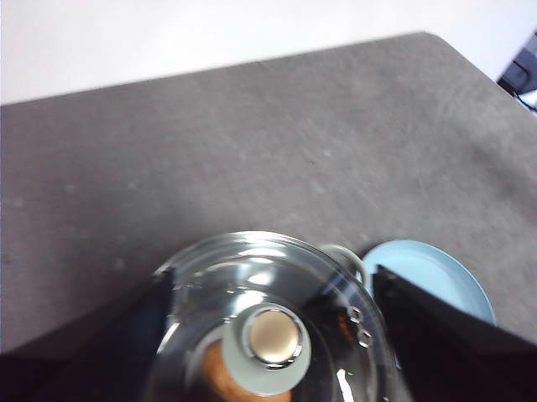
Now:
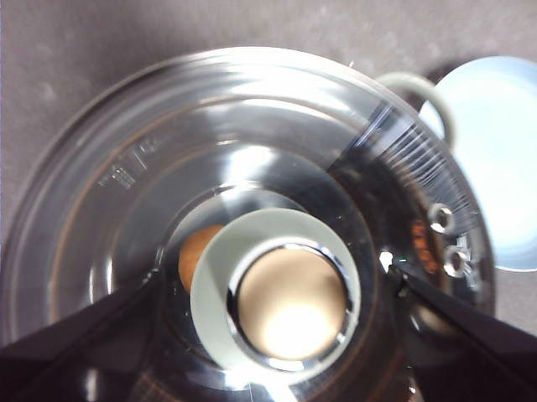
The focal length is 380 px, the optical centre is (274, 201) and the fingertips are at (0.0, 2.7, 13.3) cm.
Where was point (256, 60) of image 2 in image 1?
[256, 239]
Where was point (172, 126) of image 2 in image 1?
[207, 273]
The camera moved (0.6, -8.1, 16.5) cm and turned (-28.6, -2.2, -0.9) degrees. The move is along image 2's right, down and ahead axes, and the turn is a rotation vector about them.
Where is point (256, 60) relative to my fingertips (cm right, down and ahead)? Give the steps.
Same point in image 1: (256, 239)
Lens distortion: small
Corrected for the turn = (256, 239) rotated by (28.6, 2.2, 0.9) degrees = (271, 40)
Parallax in y = 40 − 60 = -20 px
Pixels from centre = 40 − 201 = -161 px
Depth = (focal length × move down − pixels from centre × move ahead) ÷ parallax = (380 × (-8.1) − (-161) × 16.5) ÷ (-20) = (-3078 − (-2656.5)) ÷ (-20) = -421.5 ÷ (-20) = 21.1 cm
Right of the camera = (x − centre x) × depth ÷ focal length = (256 − 274) × 21.1 ÷ 380 = -1.0 cm
Down from the camera = (y − centre y) × depth ÷ focal length = (60 − 201) × 21.1 ÷ 380 = -7.8 cm
From the fingertips = (right, down, depth) − fingertips = (-1.0, -7.8, 21.1) − (0.0, 2.7, 13.3) = (-1.0, -10.5, 7.8) cm
Is that point where the fingertips would close? no
